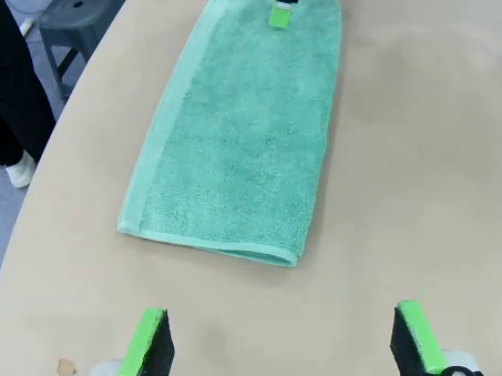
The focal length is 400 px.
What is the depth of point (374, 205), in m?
0.37
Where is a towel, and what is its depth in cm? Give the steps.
Pixel: (239, 143)
Edge pixels: (161, 101), (327, 135)
Apparent span = √((327 − 161)² + (135 − 101)²) = 169 px
True span ≈ 17.9 cm
Distance from the camera = focal length × true span / apparent span = 400 × 17.9 / 169 = 42.4 cm
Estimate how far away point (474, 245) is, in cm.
35.8
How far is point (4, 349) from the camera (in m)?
0.29
